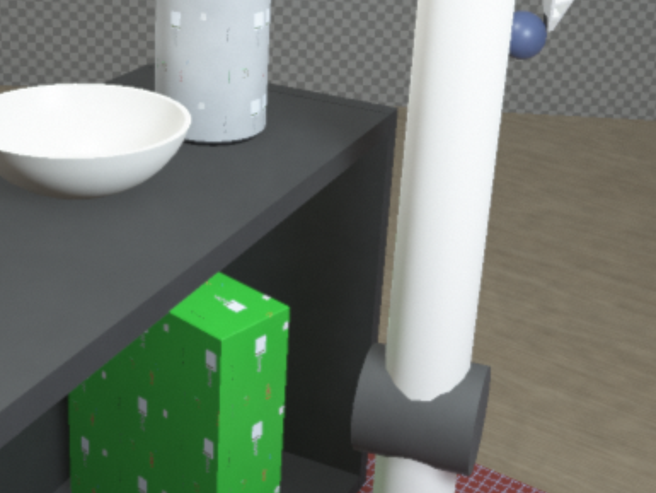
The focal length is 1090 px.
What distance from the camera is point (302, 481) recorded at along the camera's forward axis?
91.3cm

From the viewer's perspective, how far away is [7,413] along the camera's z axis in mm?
439

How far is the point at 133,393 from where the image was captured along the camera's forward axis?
2.567 ft

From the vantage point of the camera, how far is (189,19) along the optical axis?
667mm

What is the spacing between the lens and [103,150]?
67.2 centimetres

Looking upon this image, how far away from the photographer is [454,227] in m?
0.66

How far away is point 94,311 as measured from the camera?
0.51m

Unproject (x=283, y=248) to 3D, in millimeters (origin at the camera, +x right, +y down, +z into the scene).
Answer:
(-35, 1, 869)

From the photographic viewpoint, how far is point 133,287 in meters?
0.53

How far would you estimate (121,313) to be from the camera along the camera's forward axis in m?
0.51
